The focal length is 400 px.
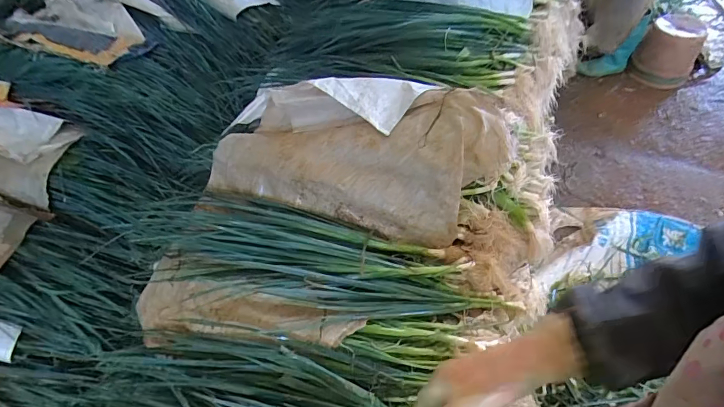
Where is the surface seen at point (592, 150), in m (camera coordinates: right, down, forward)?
(0.967, -0.224, 1.700)

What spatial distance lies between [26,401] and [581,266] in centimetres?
156.9

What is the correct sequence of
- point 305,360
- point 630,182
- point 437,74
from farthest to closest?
point 630,182 > point 437,74 > point 305,360

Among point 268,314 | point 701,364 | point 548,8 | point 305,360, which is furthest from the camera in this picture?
point 548,8

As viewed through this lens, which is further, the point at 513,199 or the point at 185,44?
the point at 185,44

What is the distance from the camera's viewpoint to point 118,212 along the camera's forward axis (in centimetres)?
113.9

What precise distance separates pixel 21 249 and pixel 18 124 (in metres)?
0.39

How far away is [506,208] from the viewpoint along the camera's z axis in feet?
2.52

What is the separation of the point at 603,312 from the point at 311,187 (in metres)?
0.60

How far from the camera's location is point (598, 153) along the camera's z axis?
5.564 ft

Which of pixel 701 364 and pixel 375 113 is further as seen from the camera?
pixel 375 113

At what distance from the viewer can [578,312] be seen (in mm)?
370

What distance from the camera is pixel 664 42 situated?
1.90 m

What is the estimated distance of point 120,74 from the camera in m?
1.23

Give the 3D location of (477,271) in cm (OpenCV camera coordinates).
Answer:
(20.6, 12.2, 72.5)

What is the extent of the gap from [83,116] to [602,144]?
1.91 meters

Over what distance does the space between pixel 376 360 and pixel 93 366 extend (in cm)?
80.4

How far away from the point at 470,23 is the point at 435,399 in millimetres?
904

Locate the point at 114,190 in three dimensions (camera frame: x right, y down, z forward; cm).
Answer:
(-72.3, -3.7, 117.8)

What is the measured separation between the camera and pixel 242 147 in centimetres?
90.5

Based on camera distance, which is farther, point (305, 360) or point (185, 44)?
point (185, 44)

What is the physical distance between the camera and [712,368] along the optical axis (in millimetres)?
218

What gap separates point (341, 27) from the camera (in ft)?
3.61
